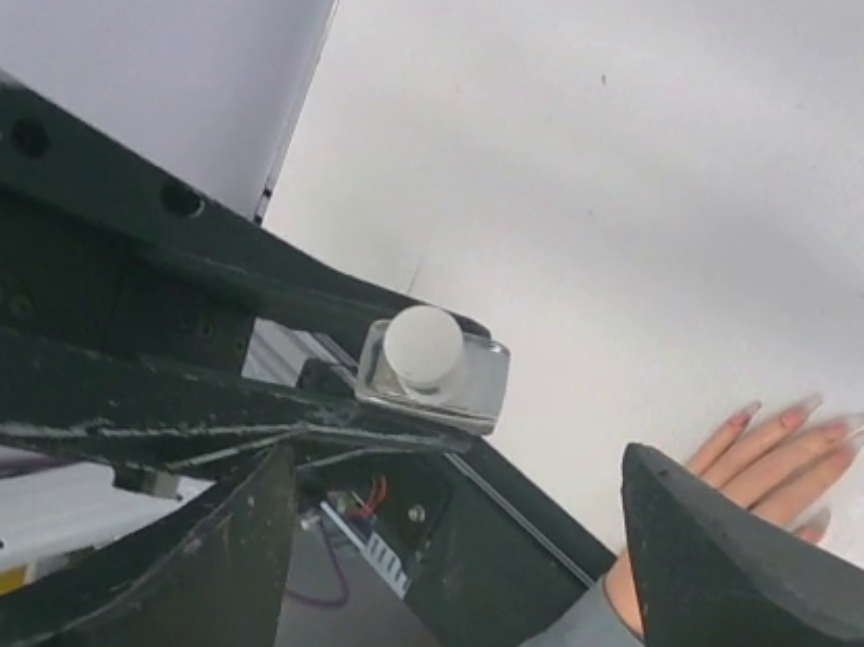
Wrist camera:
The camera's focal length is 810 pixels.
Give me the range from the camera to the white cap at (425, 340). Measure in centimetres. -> 17.3 centimetres
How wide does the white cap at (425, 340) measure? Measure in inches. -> 0.7 inches
